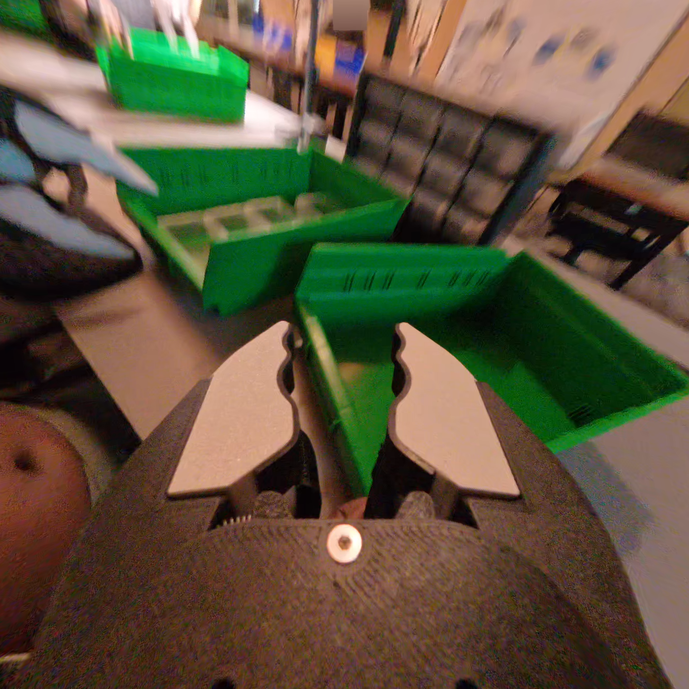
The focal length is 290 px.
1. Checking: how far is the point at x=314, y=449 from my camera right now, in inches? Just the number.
9.5
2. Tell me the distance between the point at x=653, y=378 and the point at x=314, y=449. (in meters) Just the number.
0.313
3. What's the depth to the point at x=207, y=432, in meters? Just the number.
0.074
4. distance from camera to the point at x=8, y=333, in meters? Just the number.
0.338
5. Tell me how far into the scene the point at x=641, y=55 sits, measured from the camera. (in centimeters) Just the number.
37.3
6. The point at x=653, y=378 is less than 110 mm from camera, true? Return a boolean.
False
